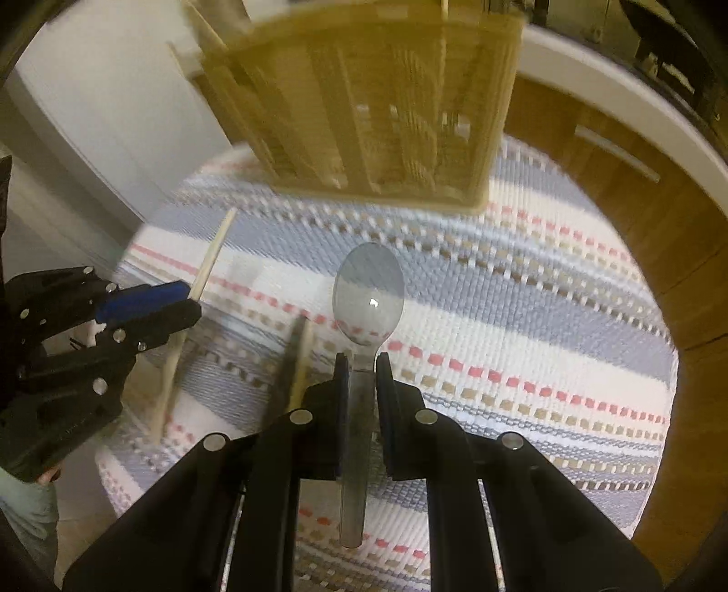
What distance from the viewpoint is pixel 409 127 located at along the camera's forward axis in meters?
0.133

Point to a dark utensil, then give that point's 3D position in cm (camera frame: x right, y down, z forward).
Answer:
[291, 364], at (-4.5, 4.3, 16.7)

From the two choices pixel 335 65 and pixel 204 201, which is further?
pixel 204 201

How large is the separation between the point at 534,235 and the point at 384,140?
0.125m

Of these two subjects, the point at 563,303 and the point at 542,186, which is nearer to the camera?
the point at 563,303

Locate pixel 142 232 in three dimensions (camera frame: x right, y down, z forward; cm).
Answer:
(-27.3, -7.8, 25.7)

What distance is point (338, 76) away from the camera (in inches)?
4.26

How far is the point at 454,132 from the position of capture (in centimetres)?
12.8

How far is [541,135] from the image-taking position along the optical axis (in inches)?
9.72

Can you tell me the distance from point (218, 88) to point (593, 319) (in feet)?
0.967

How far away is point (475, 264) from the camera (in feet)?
0.567

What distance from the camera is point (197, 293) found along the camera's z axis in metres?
0.132

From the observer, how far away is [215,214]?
235 millimetres

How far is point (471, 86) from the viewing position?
9.7cm

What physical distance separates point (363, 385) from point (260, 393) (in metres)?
0.088

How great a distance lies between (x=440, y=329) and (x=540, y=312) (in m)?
0.069

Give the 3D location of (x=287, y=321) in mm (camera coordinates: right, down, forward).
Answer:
(-50, 17, 180)

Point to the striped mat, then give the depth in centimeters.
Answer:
(523,292), 16.1 centimeters

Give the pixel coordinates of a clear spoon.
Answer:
(367,296)

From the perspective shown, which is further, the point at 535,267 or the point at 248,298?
the point at 248,298
